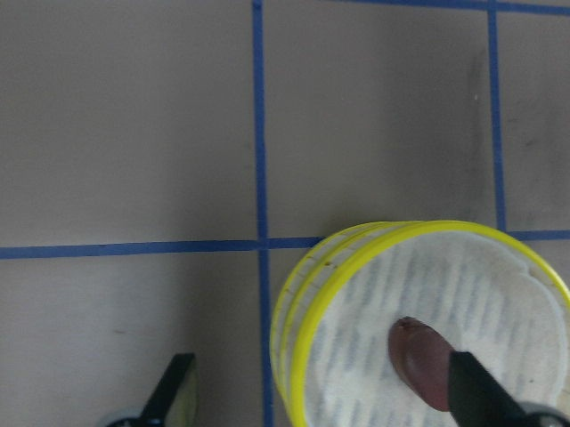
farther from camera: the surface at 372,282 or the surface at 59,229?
surface at 59,229
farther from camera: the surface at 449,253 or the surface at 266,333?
surface at 266,333
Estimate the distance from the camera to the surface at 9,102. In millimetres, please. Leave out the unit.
356
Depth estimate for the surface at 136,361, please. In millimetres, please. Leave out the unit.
367
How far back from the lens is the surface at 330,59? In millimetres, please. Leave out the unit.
401
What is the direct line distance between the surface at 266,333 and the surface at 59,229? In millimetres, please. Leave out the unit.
206
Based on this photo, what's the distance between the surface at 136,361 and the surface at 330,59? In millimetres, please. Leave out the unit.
335
